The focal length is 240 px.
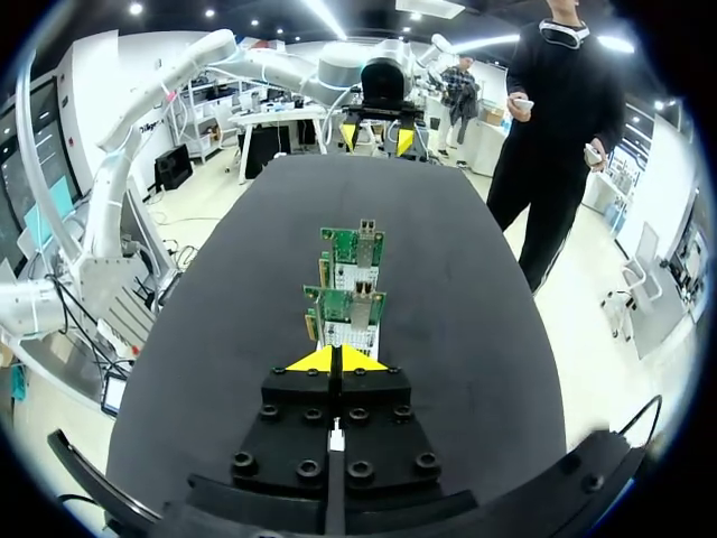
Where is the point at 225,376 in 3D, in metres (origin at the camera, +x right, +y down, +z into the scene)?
(-0.160, 0.154, 0.262)

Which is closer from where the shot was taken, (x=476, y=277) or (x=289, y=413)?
(x=289, y=413)

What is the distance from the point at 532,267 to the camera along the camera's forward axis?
2.668ft

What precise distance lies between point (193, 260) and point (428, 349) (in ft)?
1.509

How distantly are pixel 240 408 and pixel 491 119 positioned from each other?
338.9cm

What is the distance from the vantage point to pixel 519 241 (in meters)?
1.676

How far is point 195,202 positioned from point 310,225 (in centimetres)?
235.1

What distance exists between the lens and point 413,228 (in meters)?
0.481

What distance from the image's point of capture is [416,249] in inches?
17.08

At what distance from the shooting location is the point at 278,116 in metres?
1.899

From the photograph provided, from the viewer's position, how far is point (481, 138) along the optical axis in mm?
2338

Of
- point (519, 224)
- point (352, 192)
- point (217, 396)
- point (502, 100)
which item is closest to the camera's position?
point (217, 396)

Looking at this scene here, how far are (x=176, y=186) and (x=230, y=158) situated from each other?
3.091 ft

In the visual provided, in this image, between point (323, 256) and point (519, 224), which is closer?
point (323, 256)

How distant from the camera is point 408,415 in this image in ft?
0.205

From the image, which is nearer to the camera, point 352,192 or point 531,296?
point 531,296

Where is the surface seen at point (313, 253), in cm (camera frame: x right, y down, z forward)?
(-5.8, -1.4, 42.8)

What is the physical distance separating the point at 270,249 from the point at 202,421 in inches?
12.84

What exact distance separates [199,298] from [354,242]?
29.4 cm

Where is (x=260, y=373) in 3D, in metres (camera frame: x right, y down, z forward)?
(-0.109, 0.146, 0.269)

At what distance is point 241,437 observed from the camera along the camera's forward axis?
0.204 m

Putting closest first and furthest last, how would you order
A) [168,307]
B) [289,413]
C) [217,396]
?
[289,413] < [217,396] < [168,307]

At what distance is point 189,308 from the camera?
1.101ft
